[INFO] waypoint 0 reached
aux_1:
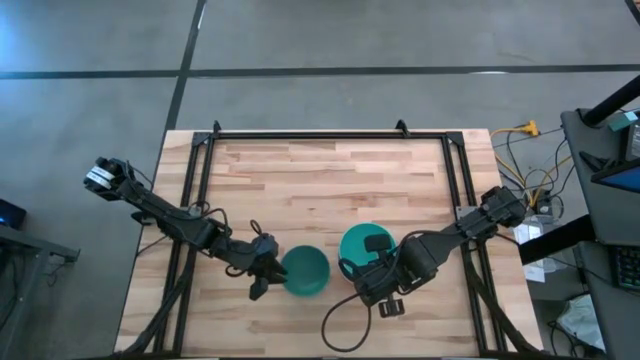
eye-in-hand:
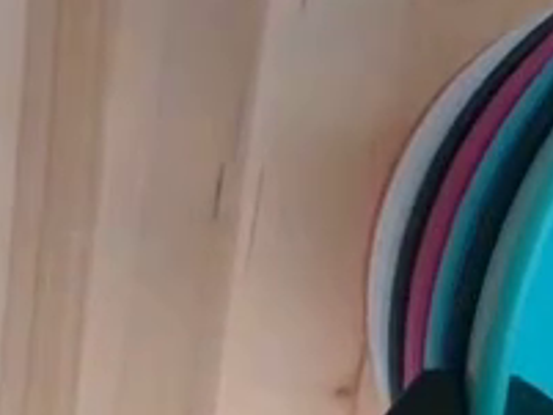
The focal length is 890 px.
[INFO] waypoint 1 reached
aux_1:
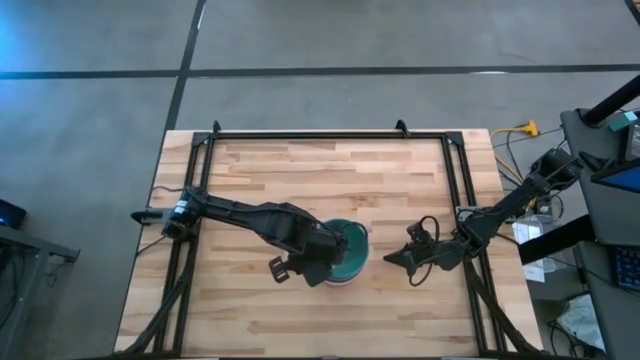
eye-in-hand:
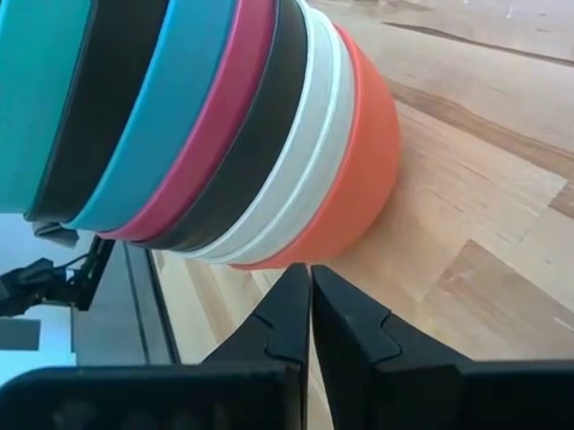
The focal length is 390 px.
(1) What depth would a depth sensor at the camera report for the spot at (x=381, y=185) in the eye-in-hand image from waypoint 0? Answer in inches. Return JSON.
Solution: {"value_in": 11.2}
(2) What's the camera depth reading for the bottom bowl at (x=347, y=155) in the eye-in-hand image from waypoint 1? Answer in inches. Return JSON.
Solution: {"value_in": 6.3}
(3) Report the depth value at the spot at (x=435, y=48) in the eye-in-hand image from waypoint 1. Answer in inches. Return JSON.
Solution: {"value_in": 9.3}
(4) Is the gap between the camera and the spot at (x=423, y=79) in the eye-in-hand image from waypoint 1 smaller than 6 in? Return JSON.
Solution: {"value": false}
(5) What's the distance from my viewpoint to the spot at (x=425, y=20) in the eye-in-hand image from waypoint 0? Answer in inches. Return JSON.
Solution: {"value_in": 11.1}
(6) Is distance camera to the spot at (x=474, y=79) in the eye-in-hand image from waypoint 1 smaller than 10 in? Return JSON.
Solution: {"value": true}
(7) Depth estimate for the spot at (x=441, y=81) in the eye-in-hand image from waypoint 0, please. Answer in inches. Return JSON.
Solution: {"value_in": 11.1}
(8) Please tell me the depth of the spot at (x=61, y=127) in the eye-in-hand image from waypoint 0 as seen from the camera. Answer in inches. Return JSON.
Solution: {"value_in": 11.5}
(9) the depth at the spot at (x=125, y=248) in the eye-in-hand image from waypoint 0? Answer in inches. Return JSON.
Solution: {"value_in": 11.5}
